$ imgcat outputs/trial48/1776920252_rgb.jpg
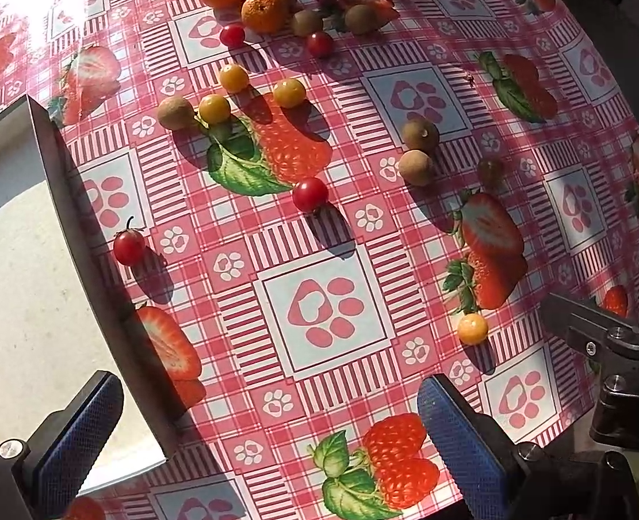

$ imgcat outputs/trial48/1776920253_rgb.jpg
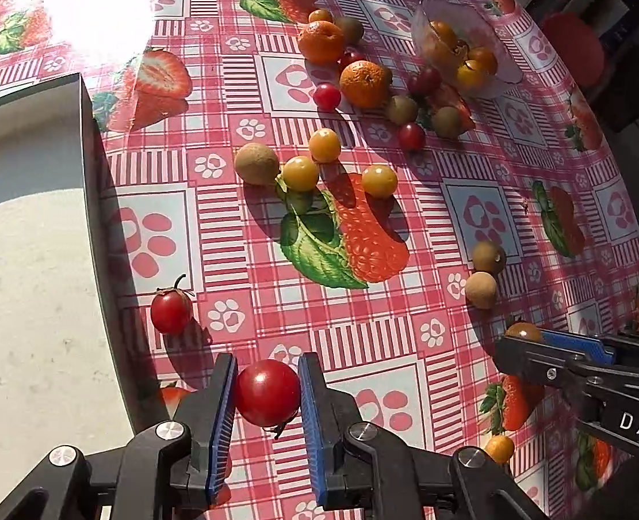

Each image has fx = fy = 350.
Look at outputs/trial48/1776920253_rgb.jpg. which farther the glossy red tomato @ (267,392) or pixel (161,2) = pixel (161,2)
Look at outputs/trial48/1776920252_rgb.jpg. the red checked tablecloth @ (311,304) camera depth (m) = 0.225
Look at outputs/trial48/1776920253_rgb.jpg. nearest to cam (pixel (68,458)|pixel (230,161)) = pixel (68,458)
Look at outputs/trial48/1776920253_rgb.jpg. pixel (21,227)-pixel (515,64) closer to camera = pixel (21,227)
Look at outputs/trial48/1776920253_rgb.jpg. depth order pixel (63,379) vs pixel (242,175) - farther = pixel (242,175)
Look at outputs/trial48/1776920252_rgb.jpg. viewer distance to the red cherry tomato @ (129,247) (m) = 0.199
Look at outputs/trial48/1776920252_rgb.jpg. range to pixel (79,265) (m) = 0.179
